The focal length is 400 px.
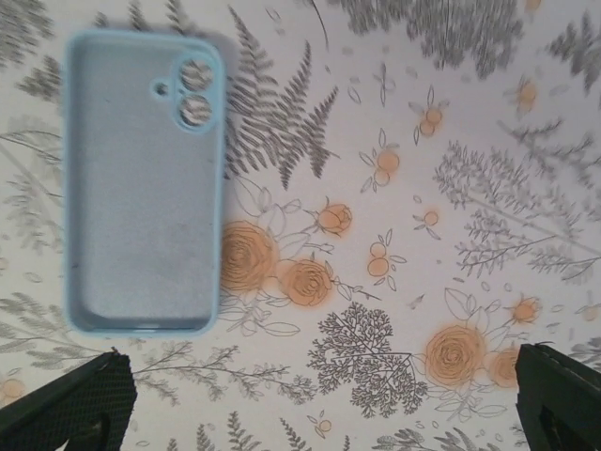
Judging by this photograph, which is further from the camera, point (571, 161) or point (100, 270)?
point (571, 161)

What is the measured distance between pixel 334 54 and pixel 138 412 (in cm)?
22.6

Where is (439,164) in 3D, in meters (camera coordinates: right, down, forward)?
(0.081, -0.035, 0.231)

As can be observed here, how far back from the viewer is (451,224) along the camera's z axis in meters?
0.236

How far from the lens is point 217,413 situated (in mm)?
234

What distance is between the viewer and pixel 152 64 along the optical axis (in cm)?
20.8

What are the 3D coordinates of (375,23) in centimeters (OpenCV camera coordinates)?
(4.1, -11.0, 21.8)

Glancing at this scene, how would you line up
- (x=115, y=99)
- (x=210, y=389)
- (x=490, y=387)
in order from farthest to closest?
(x=490, y=387) → (x=210, y=389) → (x=115, y=99)

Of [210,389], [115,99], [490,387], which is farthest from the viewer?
[490,387]

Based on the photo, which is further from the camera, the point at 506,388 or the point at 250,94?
the point at 506,388

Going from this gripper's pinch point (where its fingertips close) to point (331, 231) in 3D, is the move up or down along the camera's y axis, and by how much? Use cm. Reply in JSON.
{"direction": "up", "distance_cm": 3.1}

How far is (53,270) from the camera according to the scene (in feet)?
0.706

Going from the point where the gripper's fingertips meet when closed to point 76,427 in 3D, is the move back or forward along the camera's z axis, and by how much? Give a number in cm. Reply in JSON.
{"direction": "back", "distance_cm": 1.8}

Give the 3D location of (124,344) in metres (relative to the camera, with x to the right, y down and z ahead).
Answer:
(-0.096, 0.065, 0.224)

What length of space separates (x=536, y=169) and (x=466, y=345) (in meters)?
0.117

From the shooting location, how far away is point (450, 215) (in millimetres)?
236

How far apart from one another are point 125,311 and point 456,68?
0.229 meters

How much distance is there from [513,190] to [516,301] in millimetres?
70

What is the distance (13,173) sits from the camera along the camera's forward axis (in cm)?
20.7

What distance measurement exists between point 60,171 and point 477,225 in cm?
23.2

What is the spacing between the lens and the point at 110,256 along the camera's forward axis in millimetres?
217

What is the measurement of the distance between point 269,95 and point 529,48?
15.5cm

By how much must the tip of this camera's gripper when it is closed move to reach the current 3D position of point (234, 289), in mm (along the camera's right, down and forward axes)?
(-43, 1, 132)

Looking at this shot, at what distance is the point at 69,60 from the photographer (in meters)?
0.203

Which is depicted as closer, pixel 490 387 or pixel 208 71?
pixel 208 71

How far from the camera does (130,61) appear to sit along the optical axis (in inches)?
8.14

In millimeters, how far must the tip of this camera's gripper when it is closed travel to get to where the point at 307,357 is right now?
148
